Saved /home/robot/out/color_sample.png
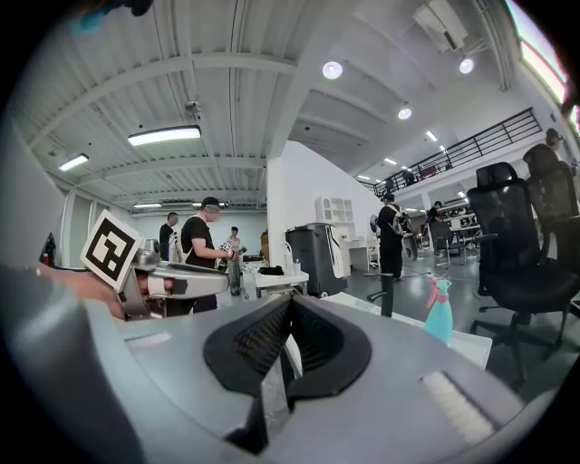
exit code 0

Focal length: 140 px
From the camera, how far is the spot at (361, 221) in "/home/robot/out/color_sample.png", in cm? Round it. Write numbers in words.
three hundred sixty-six centimetres

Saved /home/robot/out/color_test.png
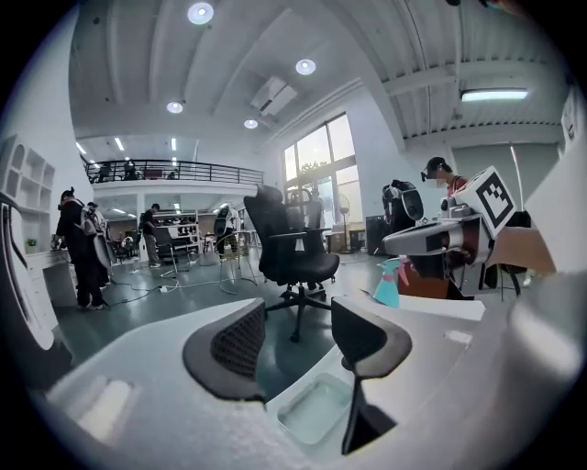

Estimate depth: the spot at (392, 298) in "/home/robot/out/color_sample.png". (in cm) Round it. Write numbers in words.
thirty-eight centimetres

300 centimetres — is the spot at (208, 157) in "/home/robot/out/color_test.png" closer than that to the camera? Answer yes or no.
no

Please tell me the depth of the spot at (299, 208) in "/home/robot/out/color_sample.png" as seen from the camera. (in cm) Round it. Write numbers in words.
three hundred eleven centimetres

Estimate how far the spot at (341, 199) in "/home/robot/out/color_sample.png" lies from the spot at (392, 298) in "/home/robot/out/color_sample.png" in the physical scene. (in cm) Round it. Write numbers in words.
three hundred thirty centimetres

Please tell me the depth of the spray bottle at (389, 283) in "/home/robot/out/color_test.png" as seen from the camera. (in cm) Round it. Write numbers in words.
thirty-three centimetres

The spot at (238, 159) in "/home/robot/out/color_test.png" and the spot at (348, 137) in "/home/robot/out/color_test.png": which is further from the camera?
the spot at (238, 159) in "/home/robot/out/color_test.png"

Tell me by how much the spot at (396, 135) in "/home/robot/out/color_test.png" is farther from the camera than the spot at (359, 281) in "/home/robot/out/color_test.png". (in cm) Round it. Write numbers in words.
thirty-nine centimetres

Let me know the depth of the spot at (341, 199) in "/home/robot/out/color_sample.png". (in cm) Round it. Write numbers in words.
three hundred forty centimetres

